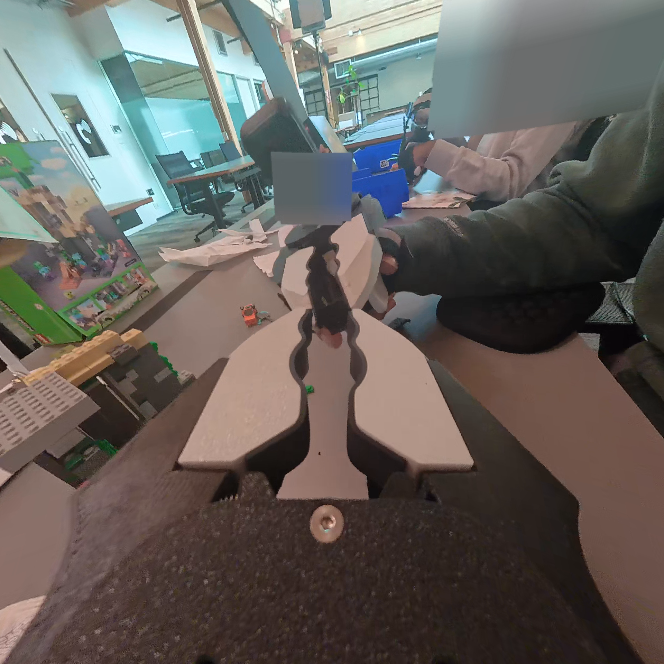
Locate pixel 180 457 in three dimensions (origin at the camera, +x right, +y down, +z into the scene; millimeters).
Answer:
(-34, 28, 63)

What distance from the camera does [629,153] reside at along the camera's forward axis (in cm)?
23.8

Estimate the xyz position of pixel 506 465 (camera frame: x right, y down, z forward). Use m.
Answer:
(0.040, 0.030, 0.063)

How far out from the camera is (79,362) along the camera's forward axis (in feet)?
0.73

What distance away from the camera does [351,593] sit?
4.1 centimetres

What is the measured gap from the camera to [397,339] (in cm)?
10.4

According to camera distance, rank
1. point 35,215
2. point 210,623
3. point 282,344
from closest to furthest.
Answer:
point 210,623 → point 282,344 → point 35,215

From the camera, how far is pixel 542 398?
22.5 cm

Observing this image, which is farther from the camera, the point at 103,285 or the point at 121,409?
the point at 103,285

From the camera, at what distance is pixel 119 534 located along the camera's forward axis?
0.05 m

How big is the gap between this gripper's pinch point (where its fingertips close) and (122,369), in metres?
0.22

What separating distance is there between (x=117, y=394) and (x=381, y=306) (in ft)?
0.80

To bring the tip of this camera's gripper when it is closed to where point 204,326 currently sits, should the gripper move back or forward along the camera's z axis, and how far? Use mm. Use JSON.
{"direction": "forward", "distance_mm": 277}

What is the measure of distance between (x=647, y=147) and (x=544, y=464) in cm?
26.4

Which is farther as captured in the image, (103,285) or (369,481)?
(103,285)

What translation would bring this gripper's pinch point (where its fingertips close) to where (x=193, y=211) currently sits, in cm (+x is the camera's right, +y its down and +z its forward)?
(-166.3, -144.3, 320.5)

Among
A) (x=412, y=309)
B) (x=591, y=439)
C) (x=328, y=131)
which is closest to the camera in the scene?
(x=591, y=439)

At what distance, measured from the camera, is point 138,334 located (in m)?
0.26

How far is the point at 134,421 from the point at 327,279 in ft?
0.79

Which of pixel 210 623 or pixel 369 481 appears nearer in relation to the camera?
pixel 210 623

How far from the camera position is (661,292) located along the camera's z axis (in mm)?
198

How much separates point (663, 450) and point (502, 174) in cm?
75.7

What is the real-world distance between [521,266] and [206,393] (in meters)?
0.33

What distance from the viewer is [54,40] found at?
3851 millimetres

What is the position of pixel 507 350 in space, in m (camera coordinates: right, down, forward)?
(0.169, 0.018, 0.269)

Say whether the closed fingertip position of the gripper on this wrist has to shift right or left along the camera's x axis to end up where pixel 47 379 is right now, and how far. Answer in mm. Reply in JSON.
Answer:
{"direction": "left", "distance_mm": 206}

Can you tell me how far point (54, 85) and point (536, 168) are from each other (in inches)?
243.03
